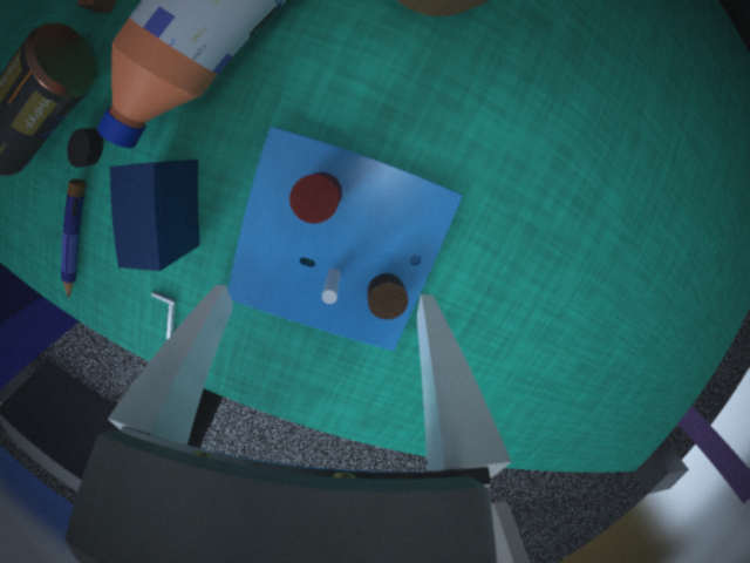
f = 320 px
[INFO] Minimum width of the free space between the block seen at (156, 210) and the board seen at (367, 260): 30 mm
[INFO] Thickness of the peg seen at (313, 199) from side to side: 25 mm
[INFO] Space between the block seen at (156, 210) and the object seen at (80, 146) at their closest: 59 mm
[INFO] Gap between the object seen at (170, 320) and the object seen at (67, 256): 89 mm
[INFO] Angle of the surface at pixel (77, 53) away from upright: 0 deg
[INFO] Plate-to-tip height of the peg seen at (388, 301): 16 mm
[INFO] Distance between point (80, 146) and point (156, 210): 117 mm
